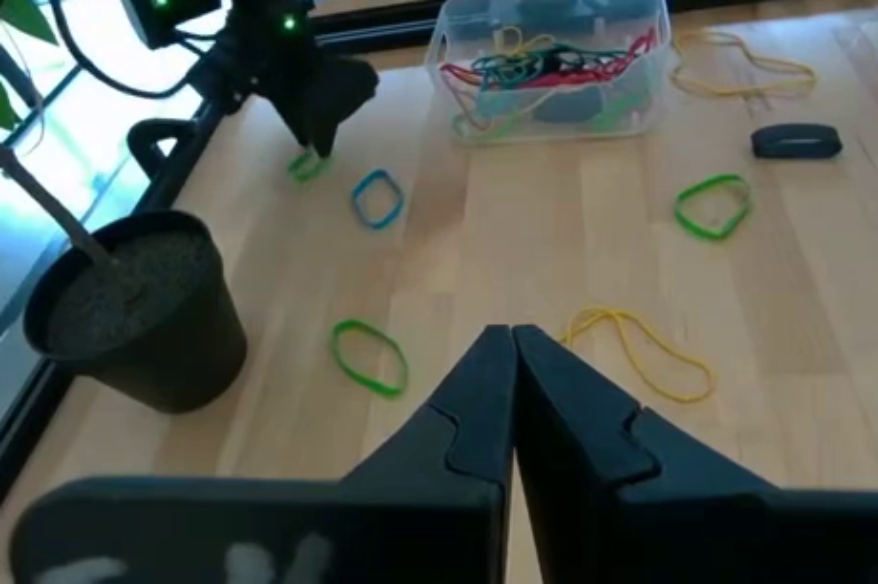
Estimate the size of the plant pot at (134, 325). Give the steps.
Real span: about 13.4 cm
Opposite edges: (58, 262), (245, 343)
Apparent span = sqrt((245 - 58)^2 + (343 - 262)^2) = 204 px
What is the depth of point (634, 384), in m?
0.369
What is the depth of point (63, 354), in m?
0.358
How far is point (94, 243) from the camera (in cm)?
36.4
